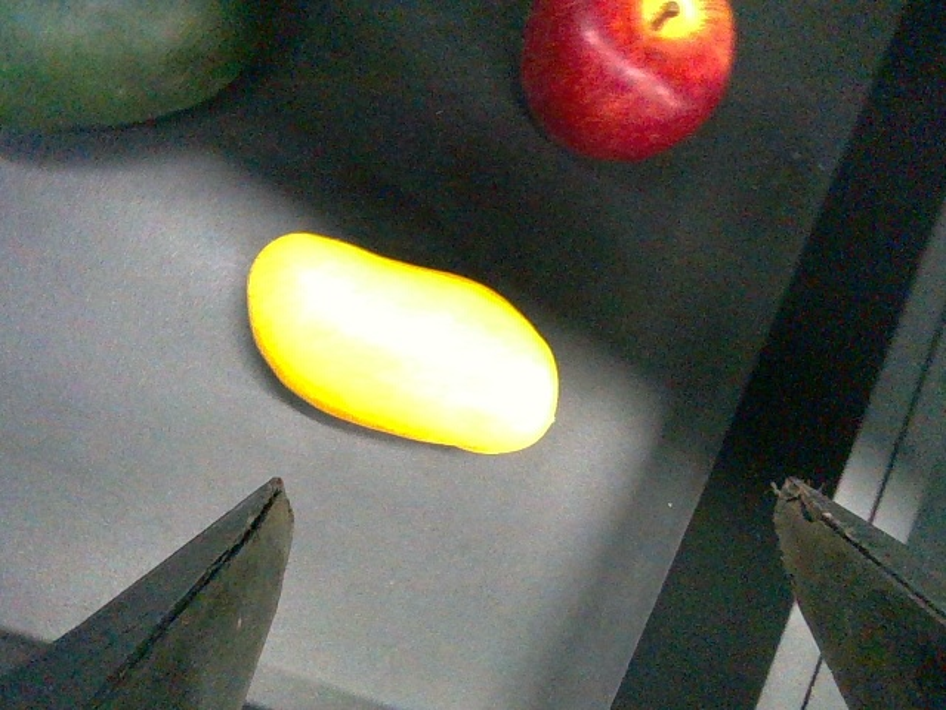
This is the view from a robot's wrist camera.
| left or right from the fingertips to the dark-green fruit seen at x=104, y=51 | left |
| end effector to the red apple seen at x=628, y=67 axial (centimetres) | 15.7 |
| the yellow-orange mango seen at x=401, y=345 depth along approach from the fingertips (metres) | 0.095 |
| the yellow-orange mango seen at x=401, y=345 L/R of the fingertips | left |
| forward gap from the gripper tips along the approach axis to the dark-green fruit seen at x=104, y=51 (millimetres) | 118 |
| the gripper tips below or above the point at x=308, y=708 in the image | above |
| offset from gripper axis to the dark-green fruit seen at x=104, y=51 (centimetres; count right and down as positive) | -11.7, -6.3 |
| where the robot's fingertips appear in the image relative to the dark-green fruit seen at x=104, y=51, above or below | below |
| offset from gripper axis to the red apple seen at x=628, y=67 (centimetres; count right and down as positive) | +4.7, -5.6 |
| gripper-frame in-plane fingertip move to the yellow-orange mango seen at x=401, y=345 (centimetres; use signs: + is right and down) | -3.2, +2.2 |
